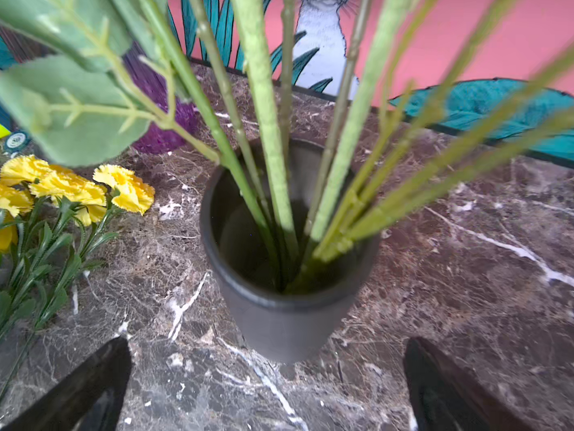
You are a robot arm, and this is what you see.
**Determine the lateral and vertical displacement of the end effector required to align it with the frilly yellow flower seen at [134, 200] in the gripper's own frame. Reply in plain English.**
The sideways and vertical offset from the gripper's axis to the frilly yellow flower seen at [134, 200] is 15.0 cm to the left and 5.6 cm down.

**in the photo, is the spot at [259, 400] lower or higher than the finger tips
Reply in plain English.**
In the photo, the spot at [259, 400] appears lower than the finger tips.

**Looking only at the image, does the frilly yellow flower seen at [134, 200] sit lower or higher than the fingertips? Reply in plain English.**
In the image, the frilly yellow flower seen at [134, 200] appears higher than the fingertips.

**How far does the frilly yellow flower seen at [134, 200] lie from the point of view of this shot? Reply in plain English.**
The frilly yellow flower seen at [134, 200] lies at roughly 31.0 cm from the camera.

